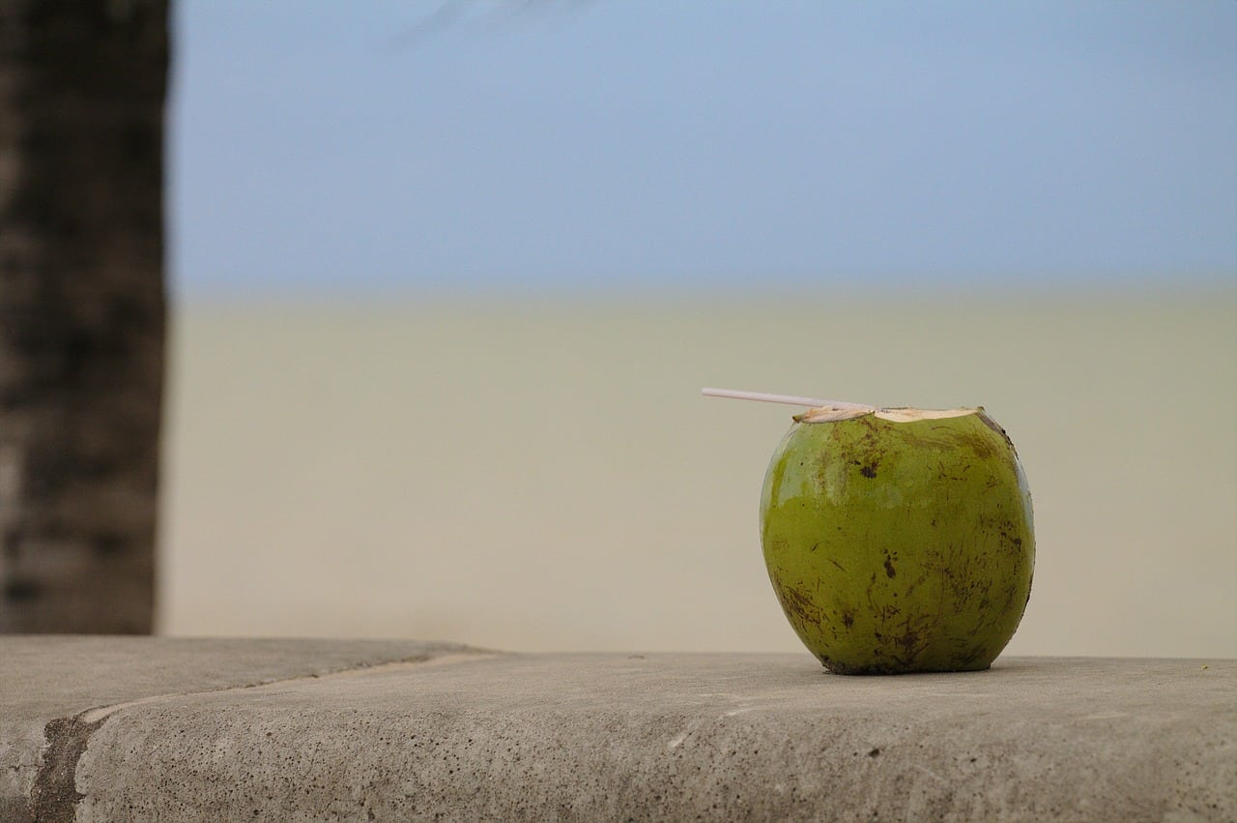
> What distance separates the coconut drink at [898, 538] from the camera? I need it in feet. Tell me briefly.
The camera is separated from the coconut drink at [898, 538] by 4 ft.
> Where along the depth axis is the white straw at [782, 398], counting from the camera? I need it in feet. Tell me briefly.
From where the picture was taken, the white straw at [782, 398] is about 4 ft away.
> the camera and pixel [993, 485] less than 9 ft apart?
yes
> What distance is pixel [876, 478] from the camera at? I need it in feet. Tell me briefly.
The estimated depth of pixel [876, 478] from the camera is 4 ft.
